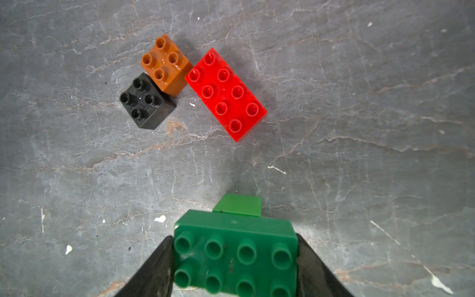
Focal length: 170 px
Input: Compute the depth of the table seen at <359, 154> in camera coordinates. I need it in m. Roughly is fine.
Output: 0.13 m
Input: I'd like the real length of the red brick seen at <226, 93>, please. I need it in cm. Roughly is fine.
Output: 6 cm
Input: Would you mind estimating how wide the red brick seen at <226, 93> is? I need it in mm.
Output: 31 mm
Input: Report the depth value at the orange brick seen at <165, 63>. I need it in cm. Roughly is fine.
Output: 14 cm
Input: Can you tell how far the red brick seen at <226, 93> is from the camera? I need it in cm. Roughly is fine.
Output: 13 cm
